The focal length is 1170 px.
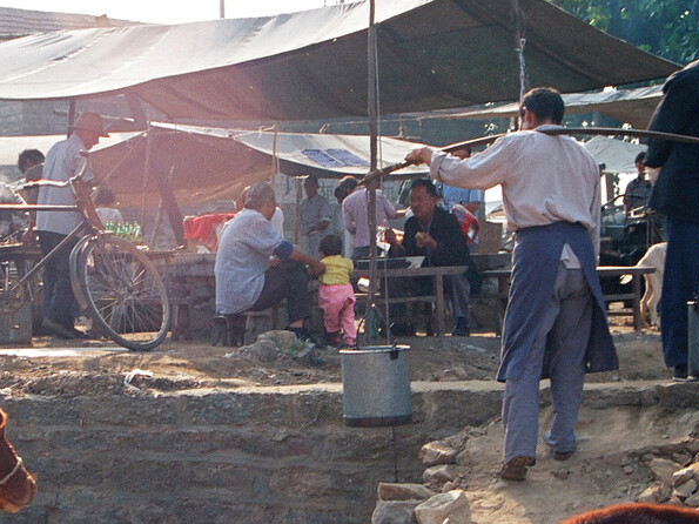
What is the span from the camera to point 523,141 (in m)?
5.47

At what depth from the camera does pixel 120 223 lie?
11264 millimetres

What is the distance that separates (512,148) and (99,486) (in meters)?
3.56

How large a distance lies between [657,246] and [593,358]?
481 cm

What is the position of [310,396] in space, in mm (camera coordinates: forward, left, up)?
(6949, 230, -799)

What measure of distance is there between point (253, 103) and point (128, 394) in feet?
13.2

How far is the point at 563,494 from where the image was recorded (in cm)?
554

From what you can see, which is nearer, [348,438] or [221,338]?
[348,438]

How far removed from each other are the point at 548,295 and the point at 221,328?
4.55 m

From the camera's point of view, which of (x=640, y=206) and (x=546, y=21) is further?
(x=640, y=206)

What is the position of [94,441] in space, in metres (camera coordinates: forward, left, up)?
(7.35, 1.63, -1.15)

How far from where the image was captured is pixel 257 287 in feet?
29.3

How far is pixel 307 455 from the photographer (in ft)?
22.6

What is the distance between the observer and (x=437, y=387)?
6.81m

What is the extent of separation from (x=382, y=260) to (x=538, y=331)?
3.89m

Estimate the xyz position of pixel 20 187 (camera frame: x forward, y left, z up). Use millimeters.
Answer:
(9951, 2836, 652)

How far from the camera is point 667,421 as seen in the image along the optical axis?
592cm

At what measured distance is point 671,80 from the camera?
624 centimetres

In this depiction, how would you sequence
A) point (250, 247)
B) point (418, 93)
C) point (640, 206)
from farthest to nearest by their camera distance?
1. point (640, 206)
2. point (418, 93)
3. point (250, 247)

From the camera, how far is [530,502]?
18.0ft

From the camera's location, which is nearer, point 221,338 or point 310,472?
point 310,472

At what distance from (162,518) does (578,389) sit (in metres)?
2.87

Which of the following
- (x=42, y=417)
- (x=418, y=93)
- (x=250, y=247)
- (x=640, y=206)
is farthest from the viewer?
(x=640, y=206)
